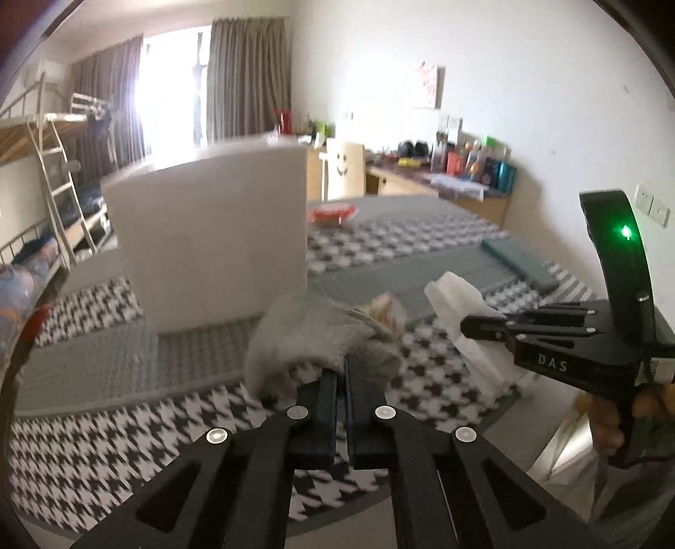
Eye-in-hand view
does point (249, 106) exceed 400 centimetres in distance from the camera no
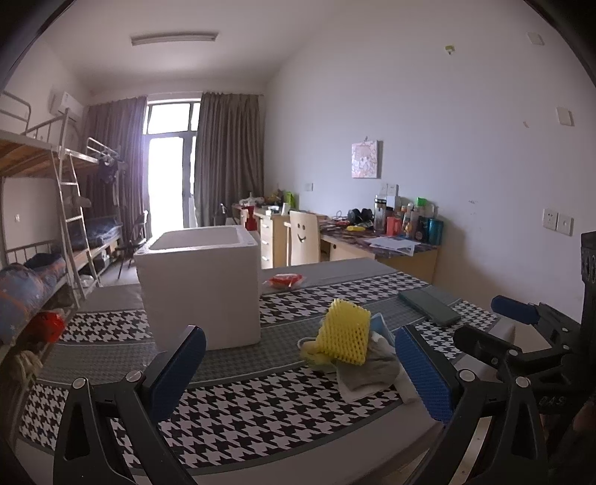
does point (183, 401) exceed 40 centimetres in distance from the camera no
